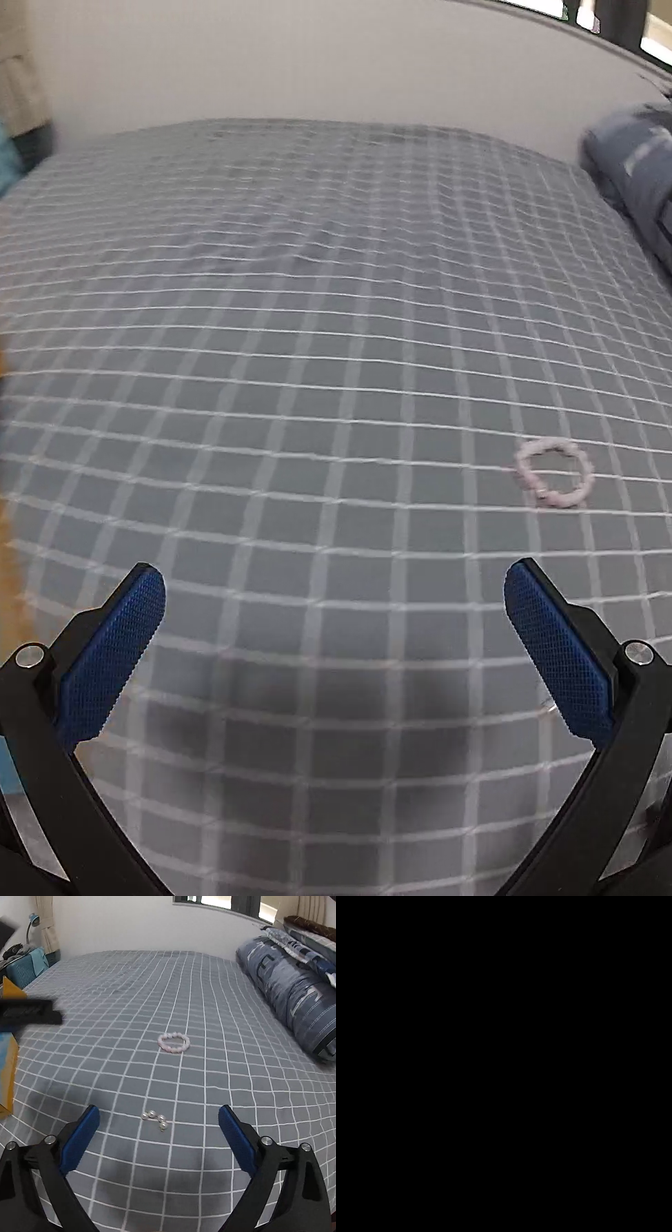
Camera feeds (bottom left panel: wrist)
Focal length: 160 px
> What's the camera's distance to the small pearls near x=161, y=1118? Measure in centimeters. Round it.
23 centimeters.
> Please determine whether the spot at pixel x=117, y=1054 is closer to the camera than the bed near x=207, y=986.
Yes.
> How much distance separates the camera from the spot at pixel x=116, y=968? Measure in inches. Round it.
29 inches from the camera.
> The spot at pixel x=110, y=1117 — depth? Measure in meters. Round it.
0.23 meters, roughly.
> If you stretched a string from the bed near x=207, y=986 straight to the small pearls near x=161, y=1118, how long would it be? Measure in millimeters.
About 617 millimeters, straight-line.
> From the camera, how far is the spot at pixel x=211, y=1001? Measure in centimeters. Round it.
About 54 centimeters from the camera.
